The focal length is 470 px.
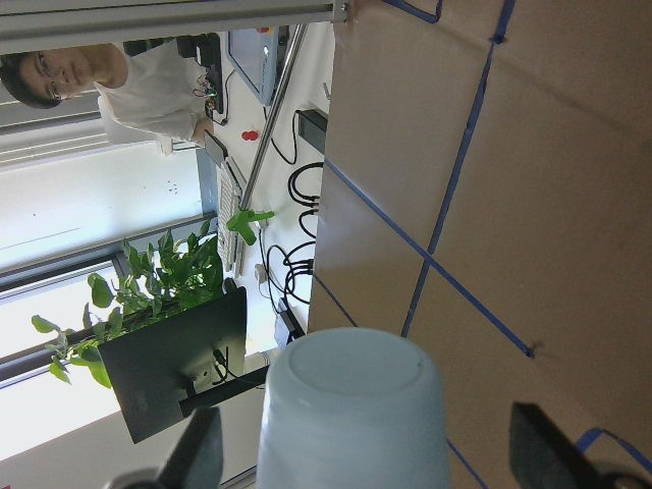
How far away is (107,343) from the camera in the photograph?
2.987 ft

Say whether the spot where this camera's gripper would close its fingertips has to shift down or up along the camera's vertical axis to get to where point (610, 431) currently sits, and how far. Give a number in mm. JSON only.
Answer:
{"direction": "down", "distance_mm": 109}

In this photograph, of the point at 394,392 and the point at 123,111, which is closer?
the point at 394,392

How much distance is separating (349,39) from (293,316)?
77.5 centimetres

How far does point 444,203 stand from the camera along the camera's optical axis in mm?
515

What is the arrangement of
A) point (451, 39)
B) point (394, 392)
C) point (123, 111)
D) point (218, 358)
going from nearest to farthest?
point (394, 392) → point (451, 39) → point (218, 358) → point (123, 111)

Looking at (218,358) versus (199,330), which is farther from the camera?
(218,358)

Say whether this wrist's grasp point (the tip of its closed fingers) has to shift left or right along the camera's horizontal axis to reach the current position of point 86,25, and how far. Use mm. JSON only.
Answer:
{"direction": "left", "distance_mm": 224}

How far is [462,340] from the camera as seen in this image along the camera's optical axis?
0.561 meters

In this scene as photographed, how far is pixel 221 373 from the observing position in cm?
120.0

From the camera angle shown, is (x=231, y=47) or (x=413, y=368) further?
(x=231, y=47)

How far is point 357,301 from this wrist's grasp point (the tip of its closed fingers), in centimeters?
59.8

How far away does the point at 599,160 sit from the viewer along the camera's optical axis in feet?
1.169

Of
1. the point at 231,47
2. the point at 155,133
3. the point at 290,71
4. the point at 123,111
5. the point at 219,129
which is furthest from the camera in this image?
the point at 155,133

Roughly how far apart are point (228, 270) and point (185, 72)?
64.4cm

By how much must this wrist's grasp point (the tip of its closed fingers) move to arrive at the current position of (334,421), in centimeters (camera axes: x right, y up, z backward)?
(-1.0, 0.8, 2.8)

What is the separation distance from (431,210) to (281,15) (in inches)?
10.41

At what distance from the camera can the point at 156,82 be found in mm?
1474

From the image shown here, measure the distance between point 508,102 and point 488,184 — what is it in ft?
0.263

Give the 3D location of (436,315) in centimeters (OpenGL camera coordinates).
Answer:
(13.4, -8.8, -58.8)

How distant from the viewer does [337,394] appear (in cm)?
13.5

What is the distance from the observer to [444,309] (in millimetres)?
570

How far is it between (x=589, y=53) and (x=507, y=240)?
178 millimetres

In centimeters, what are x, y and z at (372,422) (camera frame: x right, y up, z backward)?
(1.2, -4.9, -13.2)

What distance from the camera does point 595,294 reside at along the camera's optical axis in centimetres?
39.3

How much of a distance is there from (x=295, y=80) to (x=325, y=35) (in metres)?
0.133

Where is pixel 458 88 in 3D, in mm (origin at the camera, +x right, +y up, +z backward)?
(124, 149, -451)
